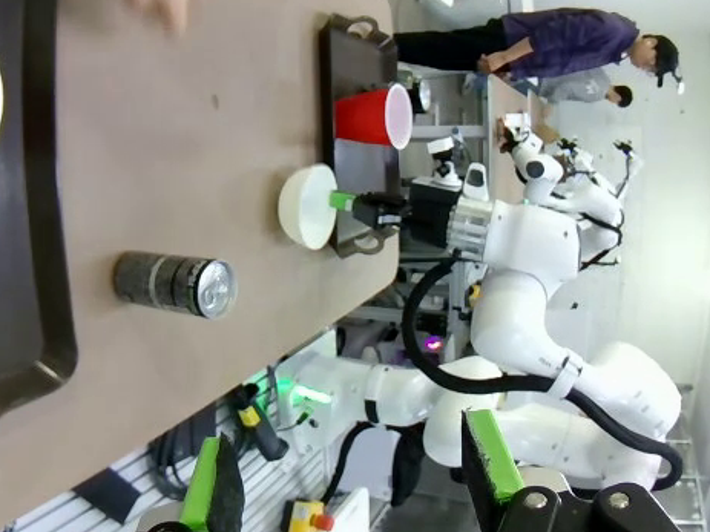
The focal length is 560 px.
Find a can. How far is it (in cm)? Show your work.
Location: (195, 285)
Edges: (172, 310), (178, 257)
Size in the image = √((178 - 172)² + (310 - 257)²) = 53 px
Real size ≈ 5.1 cm
Depth = focal length · real size / size in the image = 560 · 5.1 / 53 = 53.9 cm
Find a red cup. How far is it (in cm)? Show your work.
Location: (376, 117)
Edges: (373, 91), (373, 143)
Size in the image = 143 - 91 = 52 px
Real size ≈ 9.1 cm
Depth = focal length · real size / size in the image = 560 · 9.1 / 52 = 98.0 cm
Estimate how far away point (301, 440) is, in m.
1.314
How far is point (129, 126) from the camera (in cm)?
57.2
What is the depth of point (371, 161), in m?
1.109
